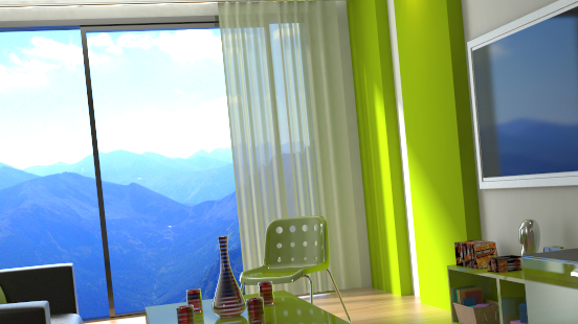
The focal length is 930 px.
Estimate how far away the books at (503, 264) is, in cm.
528.3
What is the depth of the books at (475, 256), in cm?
566.9
